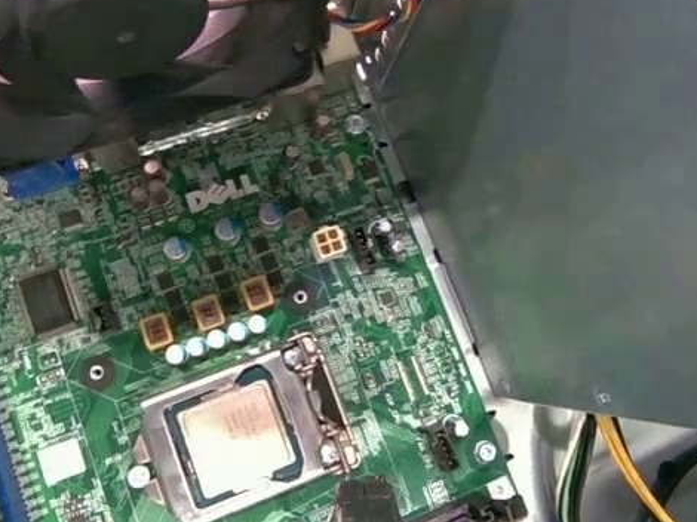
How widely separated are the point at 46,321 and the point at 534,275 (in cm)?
16.0

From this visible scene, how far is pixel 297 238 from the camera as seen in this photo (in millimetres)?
219

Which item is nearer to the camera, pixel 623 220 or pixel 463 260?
pixel 623 220

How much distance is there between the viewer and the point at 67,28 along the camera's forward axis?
111 millimetres

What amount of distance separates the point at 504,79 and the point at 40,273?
16.3 centimetres

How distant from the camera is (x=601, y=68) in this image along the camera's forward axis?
0.117 meters

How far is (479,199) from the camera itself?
0.186 m

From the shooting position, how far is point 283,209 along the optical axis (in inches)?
8.64

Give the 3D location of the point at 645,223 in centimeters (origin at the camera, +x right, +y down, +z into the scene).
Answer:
(6.0, -0.8, 12.0)

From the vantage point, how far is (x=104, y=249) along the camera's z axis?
8.12 inches

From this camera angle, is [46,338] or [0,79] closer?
[0,79]

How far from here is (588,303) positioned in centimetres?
14.9

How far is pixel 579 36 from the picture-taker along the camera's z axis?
119mm

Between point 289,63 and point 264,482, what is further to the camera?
point 264,482

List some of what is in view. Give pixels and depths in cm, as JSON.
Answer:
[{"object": "green motherboard", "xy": [77, 341], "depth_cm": 20.0}, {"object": "cpu", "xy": [236, 436], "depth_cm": 19.8}, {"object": "grey power supply box", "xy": [595, 162], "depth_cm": 12.8}]

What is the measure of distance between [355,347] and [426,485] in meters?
0.056

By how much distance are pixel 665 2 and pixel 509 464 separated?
17.8 cm

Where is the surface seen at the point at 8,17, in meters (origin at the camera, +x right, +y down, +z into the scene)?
(-0.068, -0.049, 0.113)
